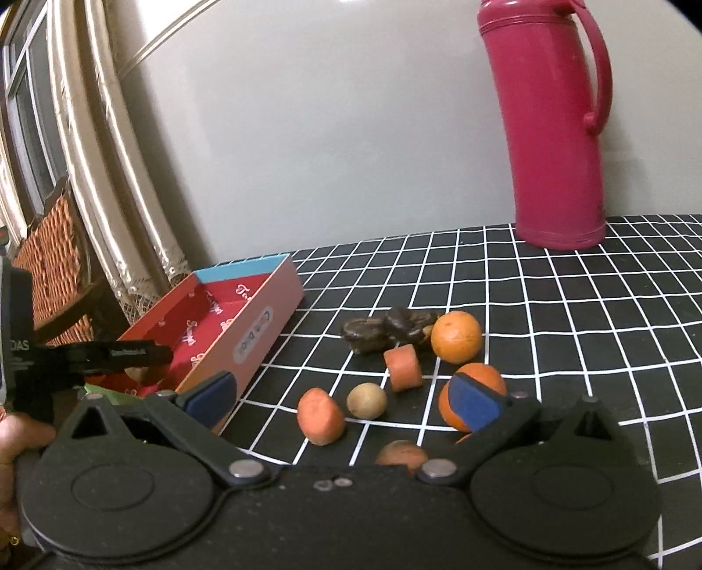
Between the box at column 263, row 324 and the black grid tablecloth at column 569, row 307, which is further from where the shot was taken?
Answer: box
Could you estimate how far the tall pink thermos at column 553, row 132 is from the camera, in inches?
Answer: 10.3
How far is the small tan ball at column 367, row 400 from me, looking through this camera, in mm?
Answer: 205
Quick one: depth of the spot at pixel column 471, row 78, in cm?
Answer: 35.5
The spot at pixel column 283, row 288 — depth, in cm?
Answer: 35.3
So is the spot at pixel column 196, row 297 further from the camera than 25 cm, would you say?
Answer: Yep.
